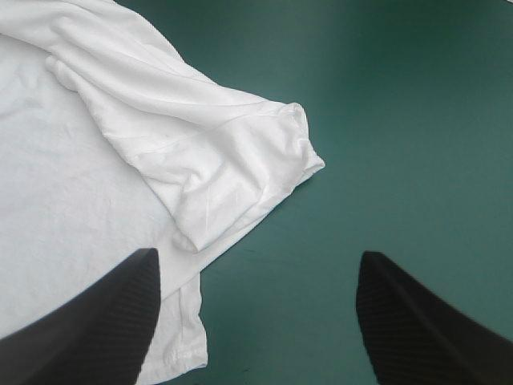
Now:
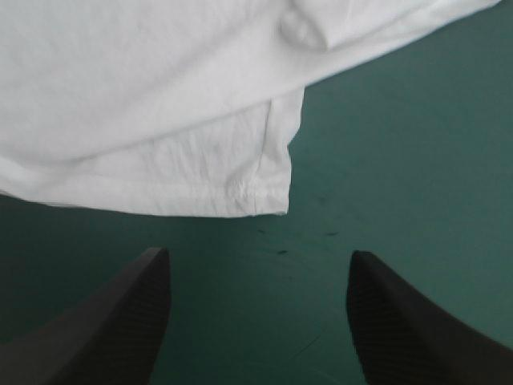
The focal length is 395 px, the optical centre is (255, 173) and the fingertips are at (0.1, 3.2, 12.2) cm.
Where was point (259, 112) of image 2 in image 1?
[174, 298]
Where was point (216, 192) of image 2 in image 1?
[158, 364]
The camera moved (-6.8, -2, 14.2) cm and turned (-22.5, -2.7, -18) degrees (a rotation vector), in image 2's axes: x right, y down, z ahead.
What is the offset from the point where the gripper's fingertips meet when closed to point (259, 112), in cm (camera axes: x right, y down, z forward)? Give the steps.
In image 1: (174, 298)
Lens distortion: small
With the camera's turn undone = (174, 298) rotated by (22.5, 2.7, 18) degrees = (186, 114)
Disparity in x = 186 − 259 = -73 px
Pixels from centre = 186 − 255 = -69 px
Depth = (focal length × move right − pixels from centre × move ahead) ÷ disparity = (395 × (-6.8) − (-69) × 14.2) ÷ (-73) = (-2686 − (-979.8)) ÷ (-73) = -1706.2 ÷ (-73) = 23.4 cm
Right of the camera = (x − centre x) × depth ÷ focal length = (259 − 255) × 23.4 ÷ 395 = 0.2 cm
Down from the camera = (y − centre y) × depth ÷ focal length = (112 − 173) × 23.4 ÷ 395 = -3.6 cm
From the fingertips = (right, down, depth) − fingertips = (0.2, -3.6, 23.4) − (0.1, 3.2, 12.2) = (0.1, -6.8, 11.2) cm
Between the fingers? no
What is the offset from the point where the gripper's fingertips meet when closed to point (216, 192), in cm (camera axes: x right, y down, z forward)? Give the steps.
In image 1: (158, 364)
Lens distortion: small
With the camera's turn undone = (158, 364) rotated by (22.5, 2.7, 18) degrees = (159, 165)
Disparity in x = 159 − 216 = -57 px
Pixels from centre = 159 − 255 = -96 px
Depth = (focal length × move right − pixels from centre × move ahead) ÷ disparity = (395 × (-6.8) − (-96) × 14.2) ÷ (-57) = (-2686 − (-1363.2)) ÷ (-57) = -1322.8 ÷ (-57) = 23.2 cm
Right of the camera = (x − centre x) × depth ÷ focal length = (216 − 255) × 23.2 ÷ 395 = -2.3 cm
Down from the camera = (y − centre y) × depth ÷ focal length = (192 − 173) × 23.2 ÷ 395 = 1.1 cm
From the fingertips = (right, down, depth) − fingertips = (-2.3, 1.1, 23.2) − (0.1, 3.2, 12.2) = (-2.4, -2.1, 11.0) cm
Between the fingers? no
